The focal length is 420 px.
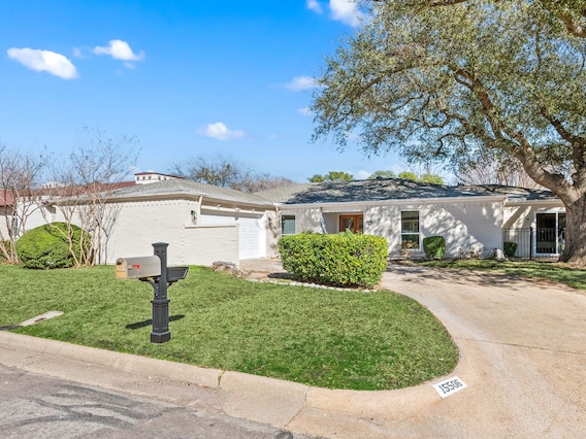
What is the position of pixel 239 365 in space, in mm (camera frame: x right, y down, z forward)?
(-581, 1601, 4586)

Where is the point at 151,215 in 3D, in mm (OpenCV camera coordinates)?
(-5072, -128, 15054)

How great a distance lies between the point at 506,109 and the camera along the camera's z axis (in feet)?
41.9

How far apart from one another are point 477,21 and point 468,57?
105cm

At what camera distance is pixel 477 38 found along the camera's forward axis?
39.2 feet

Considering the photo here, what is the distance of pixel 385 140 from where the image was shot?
1688 centimetres

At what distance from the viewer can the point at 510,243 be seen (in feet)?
57.8

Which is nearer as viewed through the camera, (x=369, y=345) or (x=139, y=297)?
(x=369, y=345)

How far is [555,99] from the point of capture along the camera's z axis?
12368 mm

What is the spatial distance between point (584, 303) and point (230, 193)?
1388 centimetres

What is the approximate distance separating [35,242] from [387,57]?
497 inches

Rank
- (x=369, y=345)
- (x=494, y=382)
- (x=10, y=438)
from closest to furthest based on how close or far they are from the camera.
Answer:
(x=10, y=438) < (x=494, y=382) < (x=369, y=345)

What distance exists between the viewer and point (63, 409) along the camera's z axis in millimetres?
3801

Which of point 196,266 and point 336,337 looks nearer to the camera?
point 336,337

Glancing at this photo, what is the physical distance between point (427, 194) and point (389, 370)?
14.9 meters

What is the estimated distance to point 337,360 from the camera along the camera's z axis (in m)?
4.68

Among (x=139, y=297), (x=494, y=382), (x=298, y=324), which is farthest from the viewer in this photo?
(x=139, y=297)

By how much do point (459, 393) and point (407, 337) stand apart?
5.02 feet

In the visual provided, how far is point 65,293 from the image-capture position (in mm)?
8880

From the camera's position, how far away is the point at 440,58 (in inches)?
470

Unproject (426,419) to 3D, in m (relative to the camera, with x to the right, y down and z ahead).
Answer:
(1.16, 1.74, 3.59)

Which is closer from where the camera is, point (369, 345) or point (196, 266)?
point (369, 345)

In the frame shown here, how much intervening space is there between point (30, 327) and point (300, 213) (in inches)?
551
